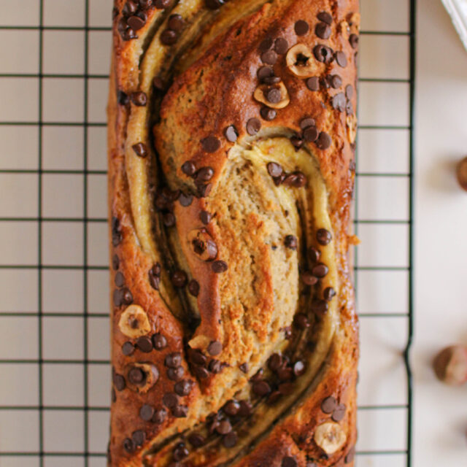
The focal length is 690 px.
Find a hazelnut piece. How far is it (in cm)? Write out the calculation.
Position in the image: (273, 95)
Edges: (255, 93), (290, 98)
Size in the image = √((290 - 255)² + (98 - 93)²) = 35 px
Physical size ≈ 1.5 cm
Depth = focal length · physical size / size in the image = 690 · 1.5 / 35 = 29.6 cm
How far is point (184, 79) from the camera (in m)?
0.29
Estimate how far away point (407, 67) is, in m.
0.37
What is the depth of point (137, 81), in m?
0.30
